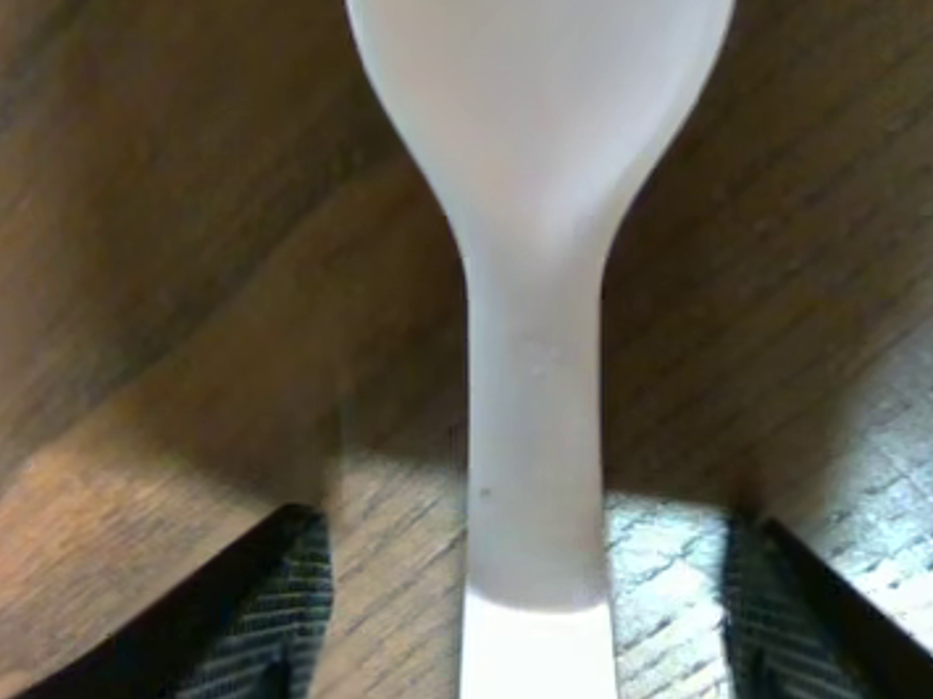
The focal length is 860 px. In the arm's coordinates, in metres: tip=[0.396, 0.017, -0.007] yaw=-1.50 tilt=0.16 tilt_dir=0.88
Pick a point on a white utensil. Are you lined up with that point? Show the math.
White utensil: pixel (537, 35)
Spot straight below the gripper: (525, 556)
Gap right in the picture ≈ 0.001 m
Gap up in the picture ≈ 0.058 m
Picture right, in the arm's axes = (cos(yaw), sin(yaw)) = (cos(-1.50), sin(-1.50)) = (0.071, -0.997)
Picture up, in the arm's axes = (-sin(yaw), cos(yaw)) = (0.997, 0.071)
Move = gap right × picture right + gap up × picture up = 0.001 × (0.071, -0.997) + 0.058 × (0.997, 0.071) = (0.058, 0.003) m
Target = tip + move = (0.396, 0.017) + (0.058, 0.003) = (0.454, 0.020) m
Length of the move = √(0.058² + 0.003²) = 0.058 m
Lined up (within 0.02 m)? 0.058 ≥ 0.02, so no
